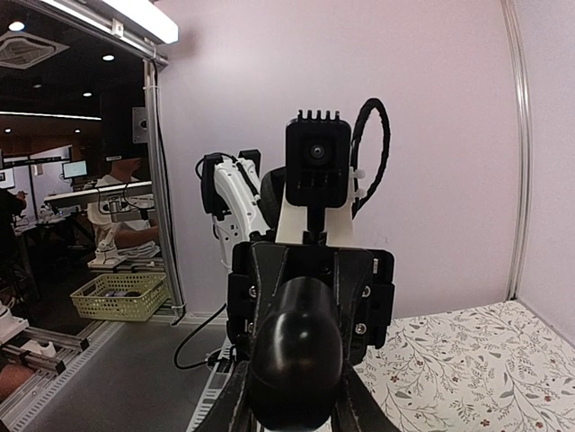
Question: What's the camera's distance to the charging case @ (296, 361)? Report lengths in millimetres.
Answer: 66 mm

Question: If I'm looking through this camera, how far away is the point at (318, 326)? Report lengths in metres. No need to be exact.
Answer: 0.07 m

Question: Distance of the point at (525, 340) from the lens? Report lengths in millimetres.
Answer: 535 mm

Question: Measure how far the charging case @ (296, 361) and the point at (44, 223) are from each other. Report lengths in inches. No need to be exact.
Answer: 157 in

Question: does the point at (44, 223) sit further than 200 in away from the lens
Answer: No

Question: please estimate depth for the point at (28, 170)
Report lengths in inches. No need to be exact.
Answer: 114 in

